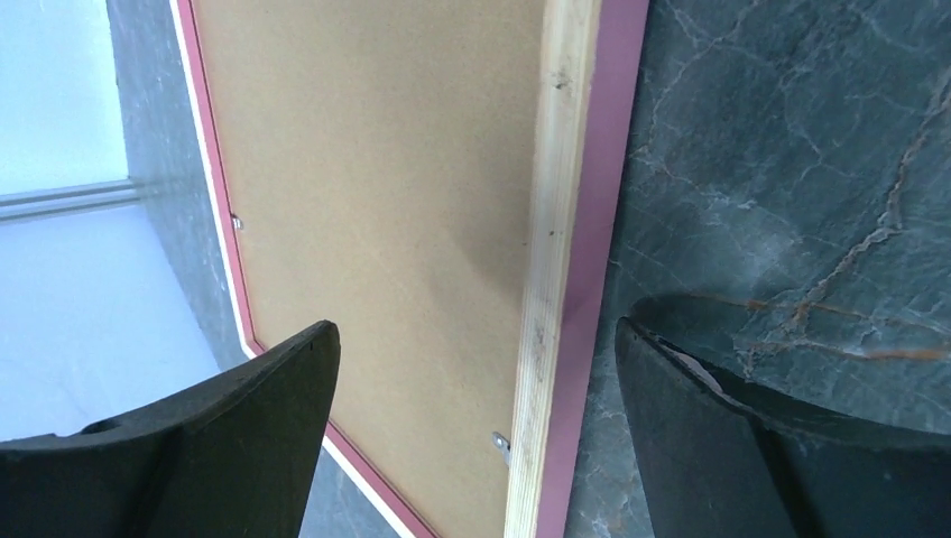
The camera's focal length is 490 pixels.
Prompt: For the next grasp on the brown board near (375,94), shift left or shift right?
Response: left

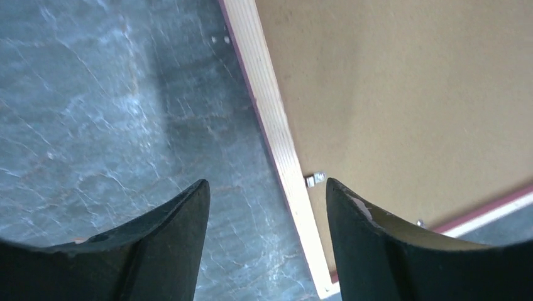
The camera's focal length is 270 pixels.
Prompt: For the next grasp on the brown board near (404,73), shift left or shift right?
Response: right

